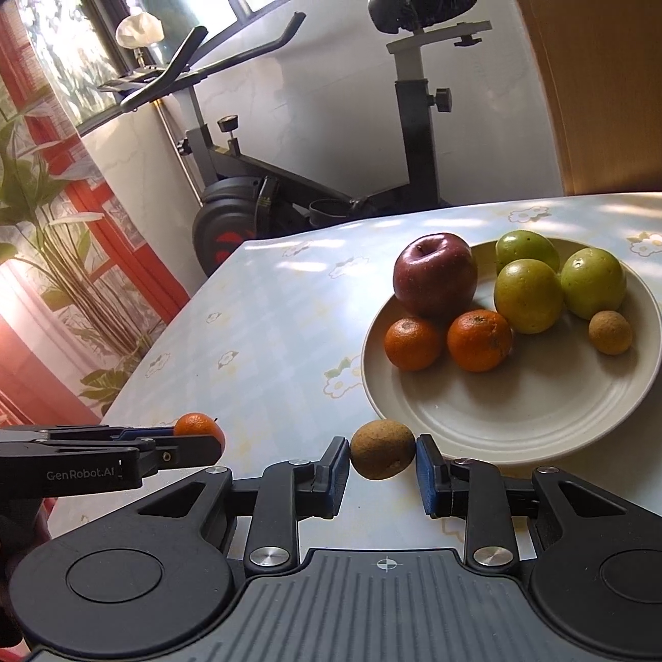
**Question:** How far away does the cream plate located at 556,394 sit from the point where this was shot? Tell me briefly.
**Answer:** The depth is 20.5 cm.

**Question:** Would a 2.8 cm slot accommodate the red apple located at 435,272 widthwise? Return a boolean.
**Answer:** False

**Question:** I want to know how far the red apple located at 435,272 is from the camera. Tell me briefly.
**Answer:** Roughly 24.4 cm from the viewpoint.

